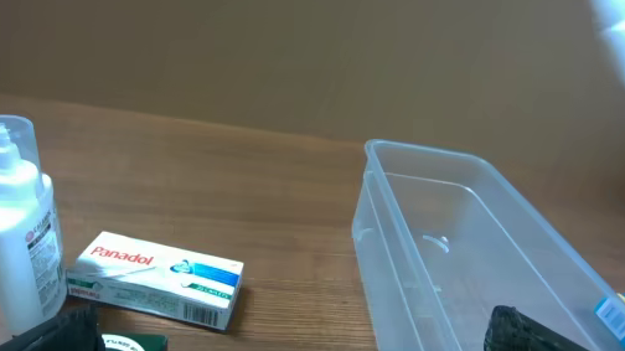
(1) If the photo were flipped horizontally, which side would the Panadol box @ (x=140, y=275) be on, right or left?
Solution: Right
(2) After a horizontal flip (left swapped with right), which half of the image would the bottle @ (x=16, y=225) be in, right or left?
Solution: Right
